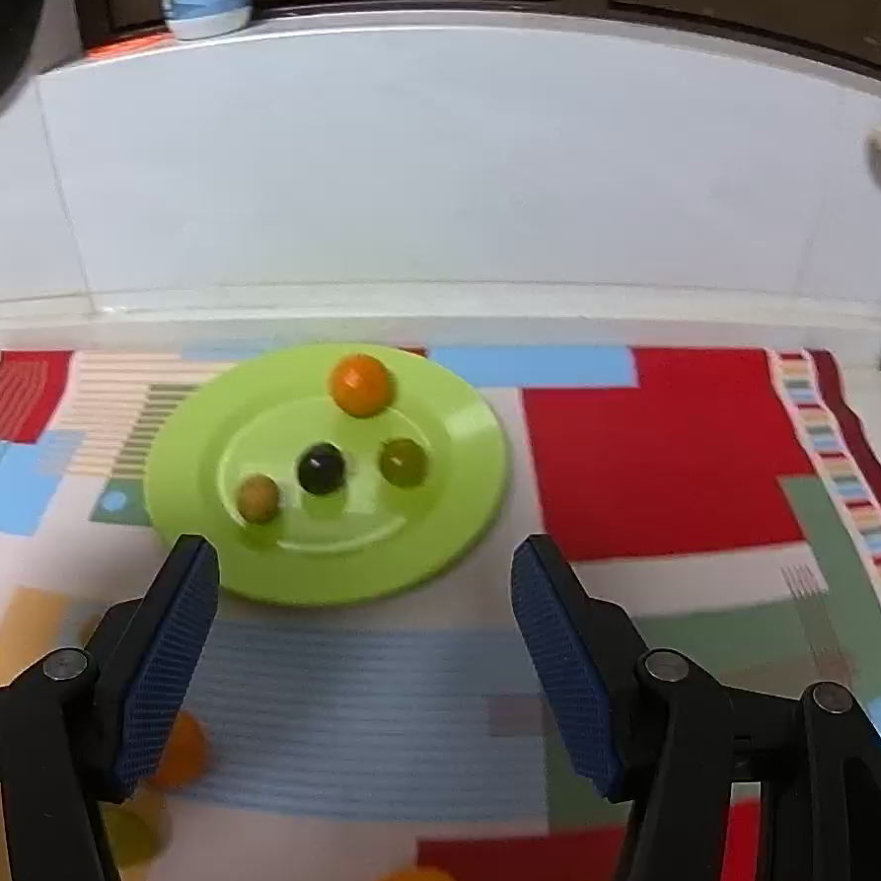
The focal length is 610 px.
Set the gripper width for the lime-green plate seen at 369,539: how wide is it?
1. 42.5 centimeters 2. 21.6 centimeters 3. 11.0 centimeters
2
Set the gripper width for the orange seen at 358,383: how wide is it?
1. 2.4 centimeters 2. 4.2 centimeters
2
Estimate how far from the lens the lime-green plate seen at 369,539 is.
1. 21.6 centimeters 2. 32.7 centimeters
2
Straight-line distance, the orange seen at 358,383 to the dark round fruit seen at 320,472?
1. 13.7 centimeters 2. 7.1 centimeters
2
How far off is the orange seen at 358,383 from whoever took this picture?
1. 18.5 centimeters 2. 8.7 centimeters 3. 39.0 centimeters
3
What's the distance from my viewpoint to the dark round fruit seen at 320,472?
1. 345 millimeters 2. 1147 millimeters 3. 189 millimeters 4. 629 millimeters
1
